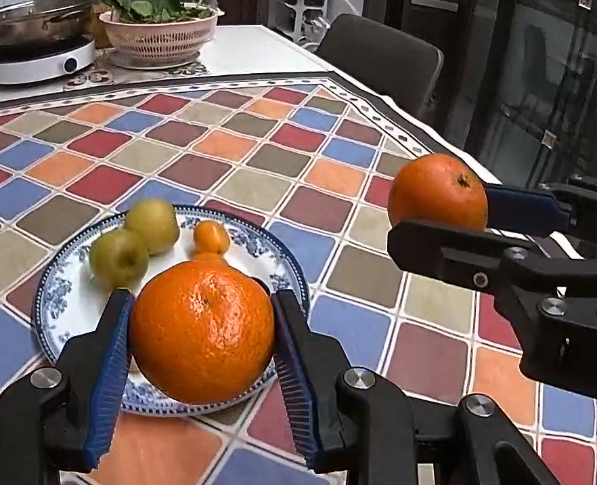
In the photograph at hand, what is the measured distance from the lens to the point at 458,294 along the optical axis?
383mm

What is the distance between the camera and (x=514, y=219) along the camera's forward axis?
154 mm

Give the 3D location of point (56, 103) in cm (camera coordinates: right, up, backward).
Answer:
(-39.8, 22.9, -58.0)

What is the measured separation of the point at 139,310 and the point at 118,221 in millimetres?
298

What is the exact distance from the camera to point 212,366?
0.307 feet

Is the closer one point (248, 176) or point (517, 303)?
point (517, 303)

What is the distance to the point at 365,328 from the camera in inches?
13.28

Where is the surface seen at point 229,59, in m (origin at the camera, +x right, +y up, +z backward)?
(-0.142, 0.402, -0.845)

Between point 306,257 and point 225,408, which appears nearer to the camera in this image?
point 225,408

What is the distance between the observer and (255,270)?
35.9 centimetres

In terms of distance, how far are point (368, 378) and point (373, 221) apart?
1.228 feet

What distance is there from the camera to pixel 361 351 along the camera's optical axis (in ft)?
1.048

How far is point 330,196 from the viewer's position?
474 mm

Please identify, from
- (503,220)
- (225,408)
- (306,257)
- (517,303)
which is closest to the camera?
(517,303)

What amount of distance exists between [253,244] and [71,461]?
0.318 metres

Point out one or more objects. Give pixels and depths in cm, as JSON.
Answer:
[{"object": "steel pan", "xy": [34, 32], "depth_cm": 56.9}, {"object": "checkered cloth", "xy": [254, 155], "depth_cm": 52.3}, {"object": "small tangerine", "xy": [210, 240], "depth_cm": 35.1}, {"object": "green apple", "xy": [118, 256], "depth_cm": 29.6}, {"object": "yellow pear", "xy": [153, 225], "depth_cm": 33.3}, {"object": "mandarin", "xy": [202, 333], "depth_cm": 9.5}]

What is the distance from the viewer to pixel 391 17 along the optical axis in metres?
1.859

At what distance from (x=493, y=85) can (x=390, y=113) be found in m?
0.980
